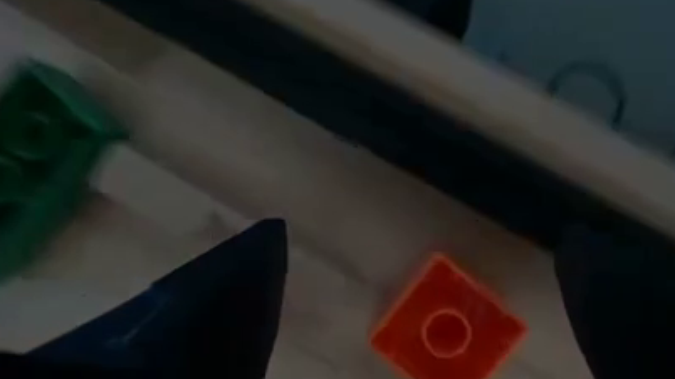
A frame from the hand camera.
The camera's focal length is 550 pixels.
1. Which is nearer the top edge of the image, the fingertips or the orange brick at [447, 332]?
The fingertips are closer to the top edge than the orange brick at [447, 332].
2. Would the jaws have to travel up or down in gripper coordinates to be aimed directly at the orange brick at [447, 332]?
It's down.
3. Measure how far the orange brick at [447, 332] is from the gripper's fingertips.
It measures 48 mm.
